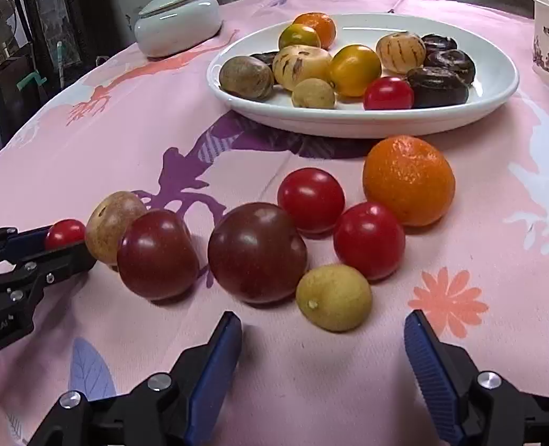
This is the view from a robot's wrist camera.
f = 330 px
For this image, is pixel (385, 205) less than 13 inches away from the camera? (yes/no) Yes
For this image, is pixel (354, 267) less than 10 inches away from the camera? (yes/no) Yes
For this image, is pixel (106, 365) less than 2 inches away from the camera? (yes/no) No
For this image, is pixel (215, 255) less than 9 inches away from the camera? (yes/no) Yes
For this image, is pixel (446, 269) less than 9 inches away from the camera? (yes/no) Yes
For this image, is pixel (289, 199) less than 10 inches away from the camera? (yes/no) Yes
